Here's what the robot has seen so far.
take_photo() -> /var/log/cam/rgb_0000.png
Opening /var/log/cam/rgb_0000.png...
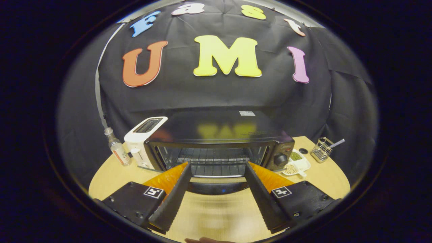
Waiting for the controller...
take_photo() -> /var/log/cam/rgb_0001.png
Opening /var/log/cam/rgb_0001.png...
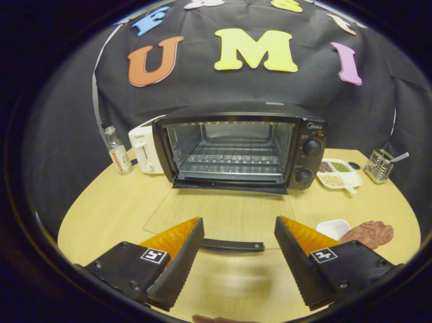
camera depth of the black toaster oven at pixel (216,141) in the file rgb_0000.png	0.203 m
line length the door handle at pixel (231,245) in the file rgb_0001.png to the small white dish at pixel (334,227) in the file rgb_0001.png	0.181 m
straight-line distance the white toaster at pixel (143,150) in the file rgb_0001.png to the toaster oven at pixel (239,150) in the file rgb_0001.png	0.284 m
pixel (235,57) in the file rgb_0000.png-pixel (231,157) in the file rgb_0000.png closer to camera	pixel (231,157) in the file rgb_0000.png
